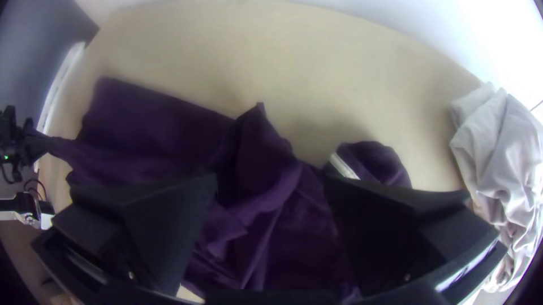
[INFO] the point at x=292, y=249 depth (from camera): 155 mm
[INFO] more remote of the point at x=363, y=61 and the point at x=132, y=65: the point at x=132, y=65
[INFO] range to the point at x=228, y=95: 233 mm
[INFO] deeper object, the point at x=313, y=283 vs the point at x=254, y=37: the point at x=254, y=37
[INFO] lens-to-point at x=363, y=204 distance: 68 mm
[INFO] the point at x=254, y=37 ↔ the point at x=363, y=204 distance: 260 mm
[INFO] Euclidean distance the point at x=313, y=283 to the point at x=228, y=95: 229 mm
